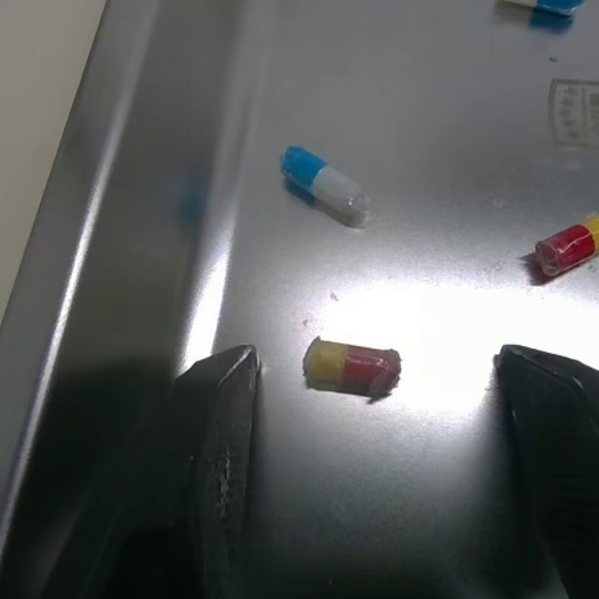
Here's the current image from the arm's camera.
> If a scanner swept across the photo starting from its right edge, which would it reach first, the red-yellow capsule at (569,248) or the blue-white capsule at (305,171)?
the red-yellow capsule
> To slide the blue-white capsule at (305,171) toward the red-yellow capsule at (569,248), which way do I push it, left or right, from the camera's view?
right
